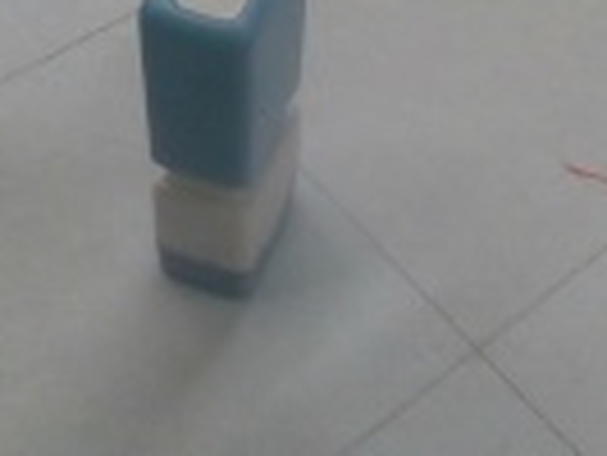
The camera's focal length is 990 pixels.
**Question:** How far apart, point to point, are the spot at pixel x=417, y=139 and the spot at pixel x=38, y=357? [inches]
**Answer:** About 3.0 inches.

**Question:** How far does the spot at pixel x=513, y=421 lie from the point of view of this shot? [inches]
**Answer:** It's 5.9 inches away.

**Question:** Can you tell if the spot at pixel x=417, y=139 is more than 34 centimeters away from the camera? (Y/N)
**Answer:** N

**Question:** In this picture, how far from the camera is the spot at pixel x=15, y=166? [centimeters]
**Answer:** 16.9 centimeters.

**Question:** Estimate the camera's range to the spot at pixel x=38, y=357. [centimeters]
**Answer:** Somewhere near 15.0 centimeters.

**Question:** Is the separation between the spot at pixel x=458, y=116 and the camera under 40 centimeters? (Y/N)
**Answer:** Y

